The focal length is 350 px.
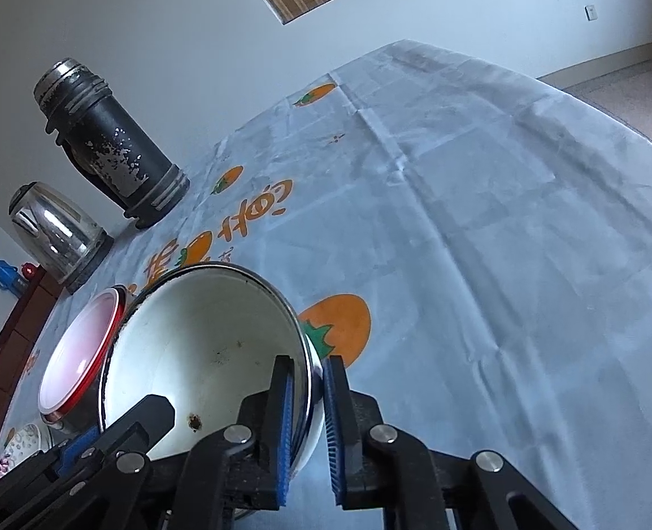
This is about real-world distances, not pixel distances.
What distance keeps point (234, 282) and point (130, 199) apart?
476 millimetres

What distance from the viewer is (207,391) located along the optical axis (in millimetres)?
163

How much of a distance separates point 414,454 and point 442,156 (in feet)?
0.74

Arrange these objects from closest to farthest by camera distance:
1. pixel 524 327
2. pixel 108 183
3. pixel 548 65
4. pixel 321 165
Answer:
pixel 524 327 < pixel 321 165 < pixel 108 183 < pixel 548 65

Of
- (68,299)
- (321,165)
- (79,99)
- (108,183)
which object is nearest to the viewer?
(321,165)

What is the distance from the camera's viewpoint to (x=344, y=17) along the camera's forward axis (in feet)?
4.51

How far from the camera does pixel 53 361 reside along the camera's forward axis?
22.5 centimetres

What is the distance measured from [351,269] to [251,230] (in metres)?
0.14

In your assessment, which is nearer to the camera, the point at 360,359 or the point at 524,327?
the point at 524,327

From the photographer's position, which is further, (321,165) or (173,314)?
(321,165)

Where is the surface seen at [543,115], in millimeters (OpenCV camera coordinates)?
(172, -117, 214)

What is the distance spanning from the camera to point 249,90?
158.7 cm

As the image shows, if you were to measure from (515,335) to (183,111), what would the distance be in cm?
190.3

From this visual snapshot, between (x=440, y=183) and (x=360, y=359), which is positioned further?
(x=440, y=183)

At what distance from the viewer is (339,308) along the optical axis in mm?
198

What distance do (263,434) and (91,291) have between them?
590 mm

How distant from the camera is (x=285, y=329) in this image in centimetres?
14.2

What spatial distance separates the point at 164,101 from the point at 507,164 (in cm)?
185.3

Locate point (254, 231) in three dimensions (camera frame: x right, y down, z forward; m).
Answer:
(-0.065, -0.031, 0.314)

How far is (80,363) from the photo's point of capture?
0.24m

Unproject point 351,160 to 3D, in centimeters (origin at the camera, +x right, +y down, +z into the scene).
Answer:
(2.4, -9.7, 31.1)

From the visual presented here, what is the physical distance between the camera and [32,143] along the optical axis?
1544mm

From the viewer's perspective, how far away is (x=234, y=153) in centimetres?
54.8
